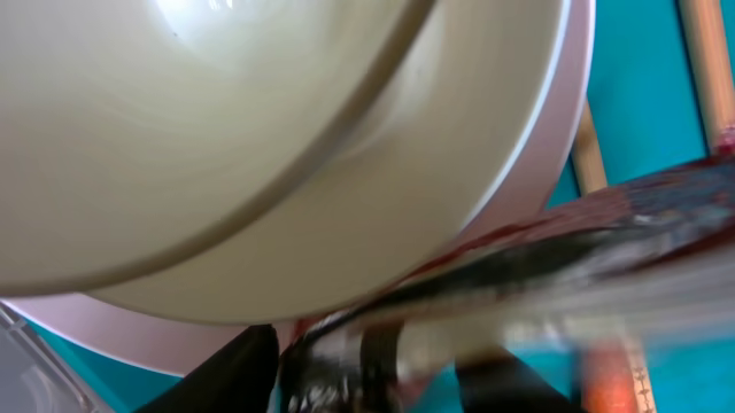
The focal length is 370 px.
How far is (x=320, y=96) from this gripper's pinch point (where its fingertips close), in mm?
65

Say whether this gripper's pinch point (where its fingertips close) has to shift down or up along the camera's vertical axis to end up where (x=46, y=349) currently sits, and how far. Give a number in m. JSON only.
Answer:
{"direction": "down", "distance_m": 0.020}

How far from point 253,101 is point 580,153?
98 mm

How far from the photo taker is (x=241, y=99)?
10.3cm

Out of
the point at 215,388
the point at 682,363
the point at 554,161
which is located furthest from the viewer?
the point at 682,363

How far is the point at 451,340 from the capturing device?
0.07 meters

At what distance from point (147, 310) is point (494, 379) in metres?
0.07

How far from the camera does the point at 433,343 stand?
0.07m

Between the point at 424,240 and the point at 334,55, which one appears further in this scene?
the point at 334,55

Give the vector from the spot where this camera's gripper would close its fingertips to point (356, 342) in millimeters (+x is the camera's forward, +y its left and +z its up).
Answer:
(-20, 1, 7)

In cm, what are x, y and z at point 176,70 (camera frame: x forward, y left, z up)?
(10.1, 5.2, 3.7)

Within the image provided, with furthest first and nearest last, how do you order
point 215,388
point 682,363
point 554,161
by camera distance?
1. point 682,363
2. point 554,161
3. point 215,388

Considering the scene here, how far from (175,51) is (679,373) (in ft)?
0.70

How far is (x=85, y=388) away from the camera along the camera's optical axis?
0.14 m

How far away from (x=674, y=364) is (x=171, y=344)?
18.9cm

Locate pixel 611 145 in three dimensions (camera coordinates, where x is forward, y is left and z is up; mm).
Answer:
(114, -75, 19)

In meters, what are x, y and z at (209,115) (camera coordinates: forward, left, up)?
(0.102, 0.043, 0.025)

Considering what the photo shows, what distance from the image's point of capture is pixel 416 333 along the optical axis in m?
0.07

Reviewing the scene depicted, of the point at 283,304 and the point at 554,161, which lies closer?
the point at 283,304

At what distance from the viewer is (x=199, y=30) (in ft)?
0.33

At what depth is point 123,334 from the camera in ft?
0.40

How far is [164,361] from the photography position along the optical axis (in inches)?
4.83

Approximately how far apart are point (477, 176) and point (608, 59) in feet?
0.23

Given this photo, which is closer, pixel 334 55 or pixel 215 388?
pixel 215 388

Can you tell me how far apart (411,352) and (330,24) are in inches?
3.33

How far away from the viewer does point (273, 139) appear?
0.10 m

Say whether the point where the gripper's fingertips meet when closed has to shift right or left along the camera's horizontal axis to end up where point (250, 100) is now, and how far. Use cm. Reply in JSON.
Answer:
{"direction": "left", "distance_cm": 3.2}
